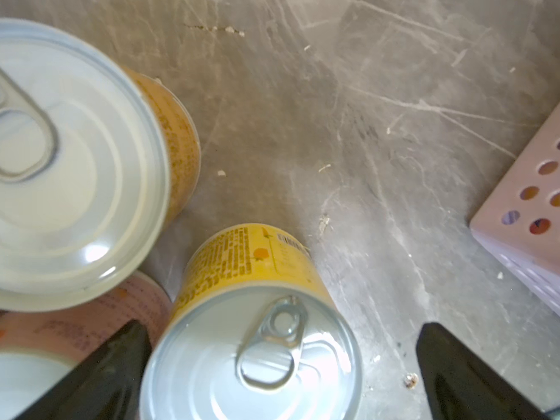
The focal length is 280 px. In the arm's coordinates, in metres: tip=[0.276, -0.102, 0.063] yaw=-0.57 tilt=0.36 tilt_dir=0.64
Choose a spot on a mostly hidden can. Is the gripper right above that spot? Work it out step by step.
Mostly hidden can: at (255, 365)
Going straight down, the gripper lands at: (278, 337)
Error right in the image ≈ -0.008 m
Error up in the image ≈ -0.009 m
Image right, in the arm's axes = (cos(yaw), sin(yaw)) = (cos(-0.57), sin(-0.57)) = (0.842, -0.540)
Image up, in the arm's axes = (-sin(yaw), cos(yaw)) = (0.540, 0.842)
Move = error right × image right + error up × image up = -0.008 × (0.842, -0.540) + (-0.009) × (0.540, 0.842) = (-0.012, -0.003) m
New position = tip + move = (0.276, -0.102) + (-0.012, -0.003) = (0.264, -0.105) m
Distance to move = √((-0.012)² + (-0.003)²) = 0.012 m
Lined up (within 0.02 m)? 0.012 < 0.02, so yes
